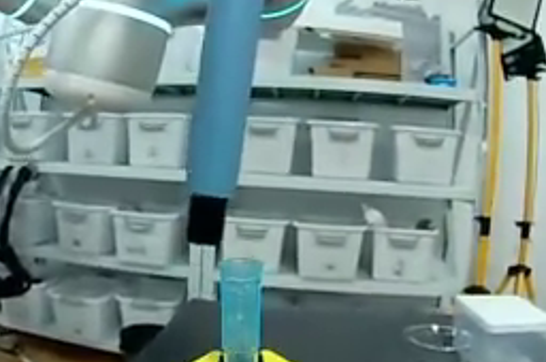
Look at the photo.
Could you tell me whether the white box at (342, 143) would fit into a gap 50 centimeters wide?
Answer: yes
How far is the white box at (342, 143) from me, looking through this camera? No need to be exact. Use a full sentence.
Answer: Seen from the camera, the white box at (342, 143) lies at a depth of 180 centimeters.
